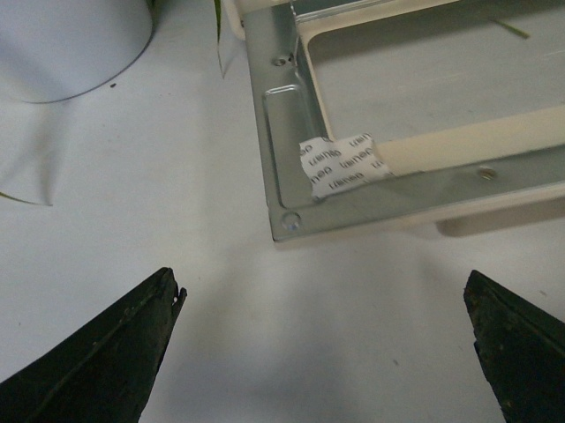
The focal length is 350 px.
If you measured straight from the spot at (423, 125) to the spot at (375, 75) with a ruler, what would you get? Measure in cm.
5.3 cm
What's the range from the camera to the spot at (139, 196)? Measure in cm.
20.8 cm
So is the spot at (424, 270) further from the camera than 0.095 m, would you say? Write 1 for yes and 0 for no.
1
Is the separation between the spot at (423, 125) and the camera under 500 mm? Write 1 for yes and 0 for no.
1
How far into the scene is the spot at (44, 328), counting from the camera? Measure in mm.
171 mm
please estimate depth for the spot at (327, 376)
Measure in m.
0.140 m
